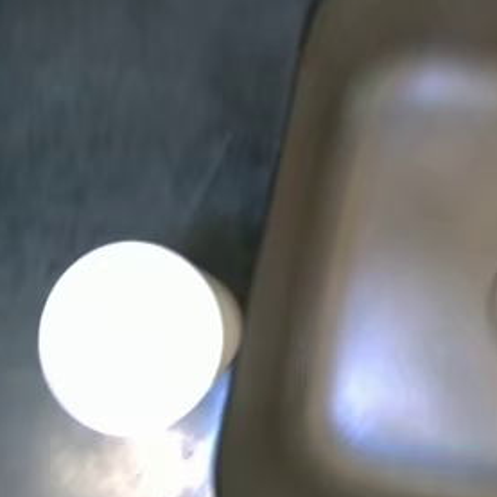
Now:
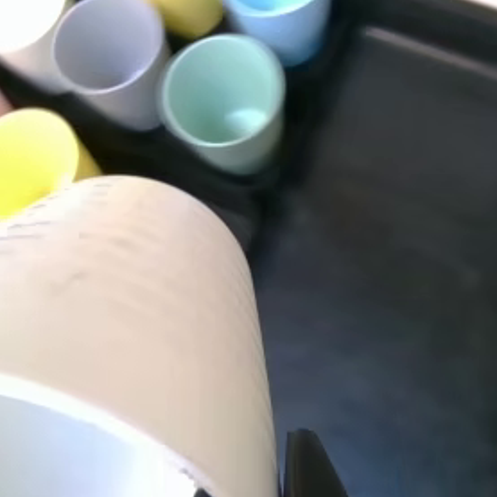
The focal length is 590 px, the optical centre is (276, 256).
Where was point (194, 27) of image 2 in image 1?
out of view
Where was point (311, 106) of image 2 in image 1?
out of view
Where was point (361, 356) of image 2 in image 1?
[56, 46]
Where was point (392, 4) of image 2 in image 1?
out of view
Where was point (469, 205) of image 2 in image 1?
out of view
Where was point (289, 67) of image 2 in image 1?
out of view
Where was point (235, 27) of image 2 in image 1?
out of view
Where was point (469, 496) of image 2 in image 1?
[197, 162]
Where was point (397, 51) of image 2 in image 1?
out of view
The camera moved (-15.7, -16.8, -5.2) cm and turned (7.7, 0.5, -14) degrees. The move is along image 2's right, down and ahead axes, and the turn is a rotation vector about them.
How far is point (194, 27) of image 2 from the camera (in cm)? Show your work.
Same point in image 1: out of view, so can't triangulate
Estimated depth ≈ 41.2 cm
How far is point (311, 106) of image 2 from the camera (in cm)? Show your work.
Same point in image 1: out of view, so can't triangulate
Estimated depth ≈ 43.4 cm
